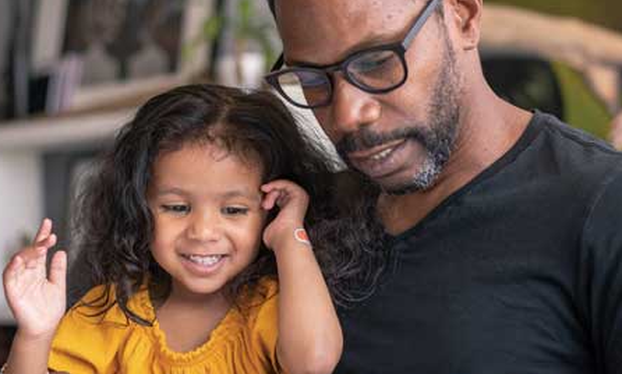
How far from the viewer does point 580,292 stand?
3.63 feet

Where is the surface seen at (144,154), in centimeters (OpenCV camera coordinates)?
(-24, -5, 150)

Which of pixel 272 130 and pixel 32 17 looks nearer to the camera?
pixel 272 130

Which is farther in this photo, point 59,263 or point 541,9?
point 541,9

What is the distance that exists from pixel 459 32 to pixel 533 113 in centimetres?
14

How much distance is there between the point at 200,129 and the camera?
58.2 inches

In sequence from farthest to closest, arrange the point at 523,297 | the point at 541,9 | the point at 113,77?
1. the point at 113,77
2. the point at 541,9
3. the point at 523,297

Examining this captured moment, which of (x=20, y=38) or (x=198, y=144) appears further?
(x=20, y=38)

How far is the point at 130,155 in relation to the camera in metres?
1.53

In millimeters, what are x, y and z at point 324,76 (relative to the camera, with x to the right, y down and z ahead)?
(15, -129, 1219)

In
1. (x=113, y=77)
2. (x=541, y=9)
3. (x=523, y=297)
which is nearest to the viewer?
(x=523, y=297)

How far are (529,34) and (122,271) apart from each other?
209 centimetres

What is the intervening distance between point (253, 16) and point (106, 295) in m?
2.46

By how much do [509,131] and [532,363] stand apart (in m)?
0.30

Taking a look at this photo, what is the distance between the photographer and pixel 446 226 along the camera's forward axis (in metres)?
1.24

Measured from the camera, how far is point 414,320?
48.2 inches

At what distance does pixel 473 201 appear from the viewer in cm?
123

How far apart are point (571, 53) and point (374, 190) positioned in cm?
196

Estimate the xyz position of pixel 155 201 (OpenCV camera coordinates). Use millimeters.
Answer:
(-219, 21, 1479)

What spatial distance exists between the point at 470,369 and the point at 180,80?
312cm

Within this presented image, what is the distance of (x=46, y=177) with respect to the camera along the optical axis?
474 cm

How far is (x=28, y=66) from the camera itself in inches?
187

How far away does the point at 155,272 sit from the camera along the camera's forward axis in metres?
1.57
